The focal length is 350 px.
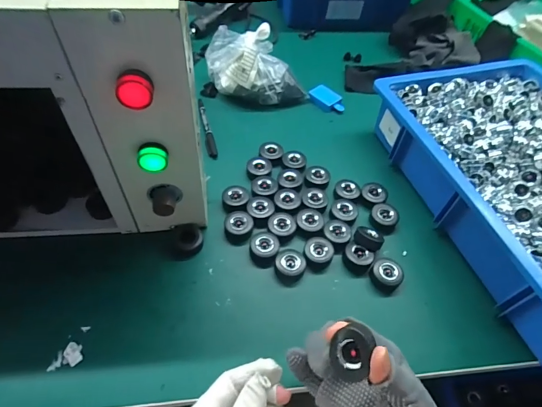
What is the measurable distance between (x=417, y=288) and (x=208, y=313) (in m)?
0.255

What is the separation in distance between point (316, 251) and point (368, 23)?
23.75 inches

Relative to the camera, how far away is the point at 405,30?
73.3 cm

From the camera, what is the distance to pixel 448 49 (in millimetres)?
689

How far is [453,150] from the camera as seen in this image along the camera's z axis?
479 millimetres

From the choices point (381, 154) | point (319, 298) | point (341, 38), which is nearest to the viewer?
point (319, 298)

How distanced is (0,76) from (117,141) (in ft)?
0.333

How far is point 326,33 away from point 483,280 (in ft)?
1.962

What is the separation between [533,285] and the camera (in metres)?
0.347

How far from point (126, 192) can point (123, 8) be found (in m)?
0.198

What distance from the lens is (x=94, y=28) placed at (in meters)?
0.246

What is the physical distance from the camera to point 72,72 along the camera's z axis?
0.270 meters

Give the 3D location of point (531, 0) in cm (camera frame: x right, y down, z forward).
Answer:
(65.3, -50.8, 88.2)

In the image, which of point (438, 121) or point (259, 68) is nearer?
point (438, 121)

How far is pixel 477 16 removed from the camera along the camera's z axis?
0.724 metres

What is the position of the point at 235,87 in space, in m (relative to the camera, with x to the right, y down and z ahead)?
(-0.060, -0.195, 0.591)

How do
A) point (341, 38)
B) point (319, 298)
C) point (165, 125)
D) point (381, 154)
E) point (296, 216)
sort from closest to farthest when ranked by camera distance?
point (165, 125) → point (319, 298) → point (296, 216) → point (381, 154) → point (341, 38)

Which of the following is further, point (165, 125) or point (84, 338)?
point (84, 338)

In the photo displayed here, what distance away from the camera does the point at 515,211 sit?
1.359 feet

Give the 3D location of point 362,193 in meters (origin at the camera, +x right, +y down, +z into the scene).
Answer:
(0.130, -0.014, 0.498)

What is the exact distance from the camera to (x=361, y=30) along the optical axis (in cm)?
80.1

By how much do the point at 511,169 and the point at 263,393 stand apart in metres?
0.420
